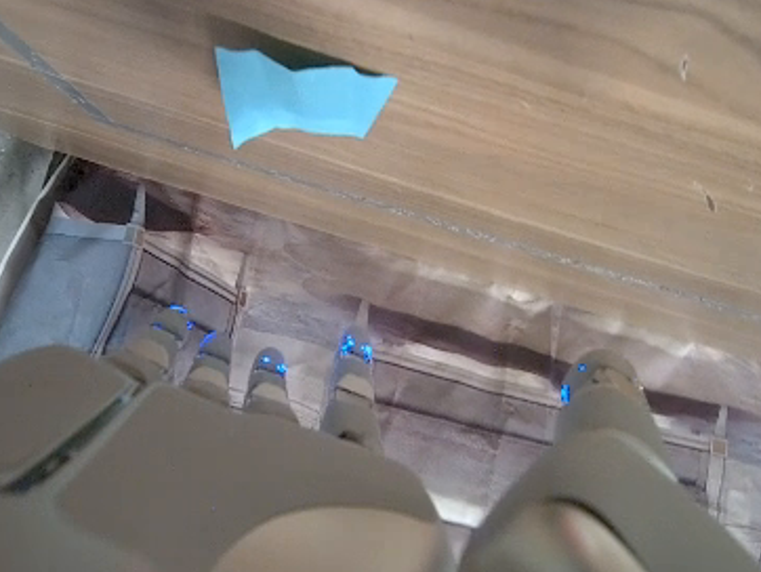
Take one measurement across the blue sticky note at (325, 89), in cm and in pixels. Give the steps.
Physical span ≈ 8.2 cm
Edge pixels: (223, 98), (397, 83)
Span in pixels = √((397 − 223)² + (98 − 83)²) = 175 px
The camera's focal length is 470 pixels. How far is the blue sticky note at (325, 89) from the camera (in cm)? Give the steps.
Distance = focal length × physical span ÷ span in pixels = 470 × 8.2 ÷ 175 = 22.0 cm
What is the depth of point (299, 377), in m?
0.673
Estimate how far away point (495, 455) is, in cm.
62.0
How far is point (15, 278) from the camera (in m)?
0.617
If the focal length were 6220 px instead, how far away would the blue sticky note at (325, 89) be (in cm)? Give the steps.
Distance = focal length × physical span ÷ span in pixels = 6220 × 8.2 ÷ 175 = 291.5 cm
